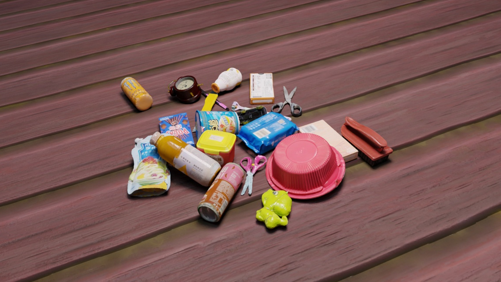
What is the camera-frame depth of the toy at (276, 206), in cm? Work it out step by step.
Edges: (271, 189), (271, 229)
True span parallel to the image plane ≈ 8.9 cm
Apparent span = 229 − 189 = 40 px
Focal length ≈ 400 px
Distance = focal length × true span ÷ apparent span = 400 × 8.9 ÷ 40 = 89.0 cm
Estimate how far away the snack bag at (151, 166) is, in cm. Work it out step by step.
Edges: (149, 135), (149, 196)
True span parallel to the image plane ≈ 15.5 cm
Apparent span = 196 − 135 = 61 px
Distance = focal length × true span ÷ apparent span = 400 × 15.5 ÷ 61 = 101.6 cm
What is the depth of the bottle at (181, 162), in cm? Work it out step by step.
Edges: (151, 136), (215, 177)
True span parallel to the image plane ≈ 18.7 cm
Apparent span = √((215 − 151)² + (177 − 136)²) = 76 px
Distance = focal length × true span ÷ apparent span = 400 × 18.7 ÷ 76 = 98.4 cm
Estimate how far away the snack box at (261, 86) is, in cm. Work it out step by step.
Edges: (261, 73), (261, 104)
True span parallel to the image plane ≈ 10.0 cm
Apparent span = 104 − 73 = 31 px
Distance = focal length × true span ÷ apparent span = 400 × 10.0 ÷ 31 = 129.0 cm
